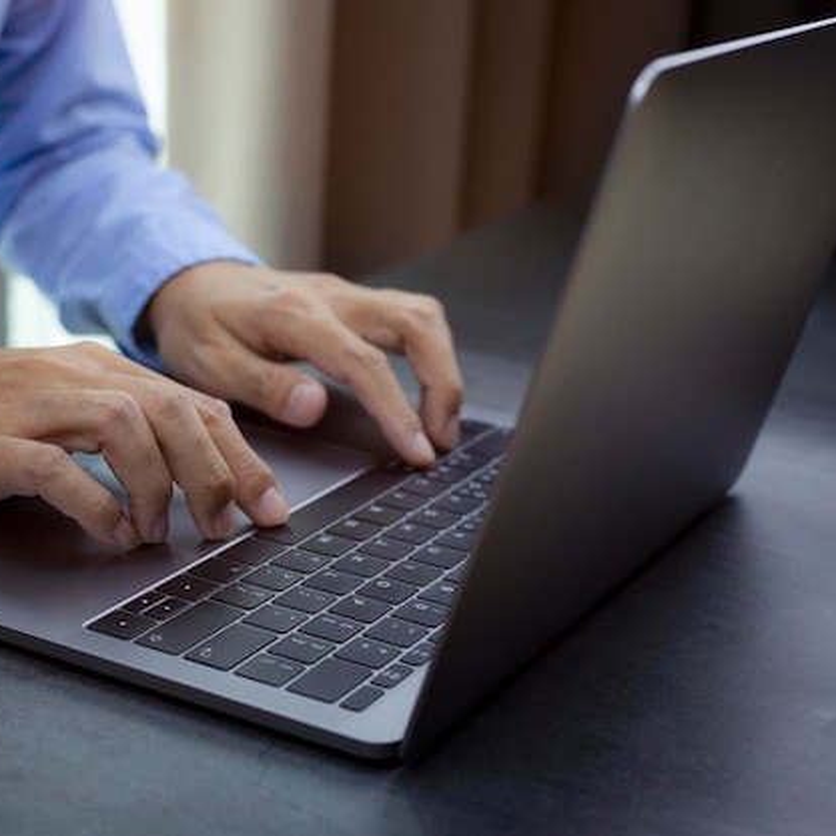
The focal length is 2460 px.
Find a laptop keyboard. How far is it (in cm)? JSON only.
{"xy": [329, 582], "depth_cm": 96.8}
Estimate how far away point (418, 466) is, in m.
1.116
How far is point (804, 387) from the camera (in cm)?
130.2
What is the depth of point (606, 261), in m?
0.804
